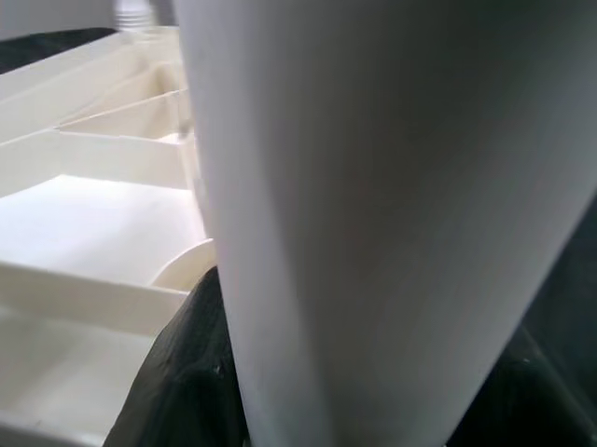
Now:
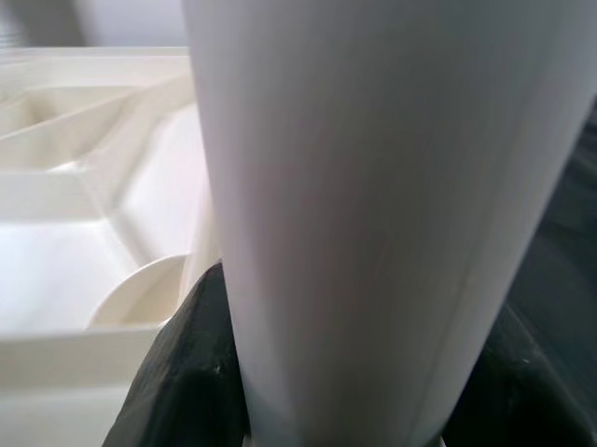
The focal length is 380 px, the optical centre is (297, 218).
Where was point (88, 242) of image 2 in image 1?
[173, 207]
